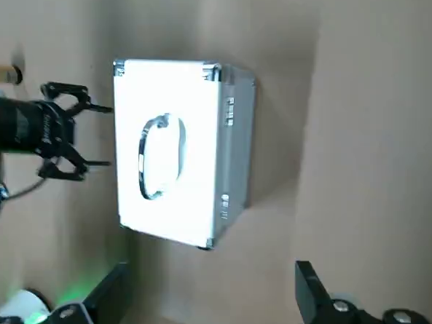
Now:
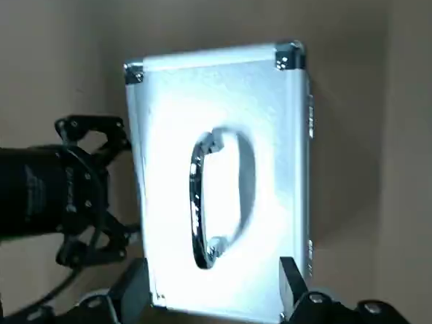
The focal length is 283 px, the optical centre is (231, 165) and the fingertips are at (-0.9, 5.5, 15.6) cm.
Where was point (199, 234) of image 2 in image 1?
[141, 176]
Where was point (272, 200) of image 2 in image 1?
[197, 164]
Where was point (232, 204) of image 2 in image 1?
[172, 163]
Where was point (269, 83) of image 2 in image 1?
[198, 87]
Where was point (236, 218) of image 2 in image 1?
[174, 172]
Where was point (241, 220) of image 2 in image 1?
[178, 175]
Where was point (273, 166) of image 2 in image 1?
[199, 142]
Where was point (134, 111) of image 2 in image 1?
[116, 93]
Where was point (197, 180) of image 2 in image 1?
[144, 143]
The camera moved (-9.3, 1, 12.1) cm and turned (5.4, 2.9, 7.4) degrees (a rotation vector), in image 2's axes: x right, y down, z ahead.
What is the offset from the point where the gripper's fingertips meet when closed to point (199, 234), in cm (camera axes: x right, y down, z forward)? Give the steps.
In image 1: (141, 176)
Lens distortion: small
With the camera's turn undone = (141, 176) rotated by (-5.4, -2.9, -7.4) degrees = (128, 216)
Parallax in x = 128 - 199 = -71 px
Pixels from centre = 128 - 231 = -103 px
Depth = (focal length * move right - pixels from centre * move ahead) / parallax = (283 * (-9.3) - (-103) * 12.1) / (-71) = (-2631.9 - (-1246.3)) / (-71) = -1385.6 / (-71) = 19.5 cm
Right of the camera = (x - centre x) * depth / focal length = (199 - 231) * 19.5 / 283 = -2.2 cm
Down from the camera = (y - centre y) * depth / focal length = (234 - 165) * 19.5 / 283 = 4.8 cm
From the fingertips = (right, down, depth) - fingertips = (-2.2, 4.8, 19.5) - (-0.9, 5.5, 15.6) = (-1.3, -0.7, 3.9) cm
Between the fingers? no
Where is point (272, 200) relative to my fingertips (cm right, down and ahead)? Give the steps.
In image 1: (197, 164)
Lens distortion: small
With the camera's turn undone = (197, 164) rotated by (-5.4, -2.9, -7.4) degrees = (184, 196)
Parallax in x = 184 - 272 = -88 px
Pixels from centre = 184 - 231 = -47 px
Depth = (focal length * move right - pixels from centre * move ahead) / parallax = (283 * (-9.3) - (-47) * 12.1) / (-88) = (-2631.9 - (-568.7)) / (-88) = -2063.2 / (-88) = 23.4 cm
Right of the camera = (x - centre x) * depth / focal length = (272 - 231) * 23.4 / 283 = 3.4 cm
Down from the camera = (y - centre y) * depth / focal length = (200 - 165) * 23.4 / 283 = 2.9 cm
From the fingertips = (right, down, depth) - fingertips = (3.4, 2.9, 23.4) - (-0.9, 5.5, 15.6) = (4.3, -2.6, 7.8) cm
Between the fingers? no
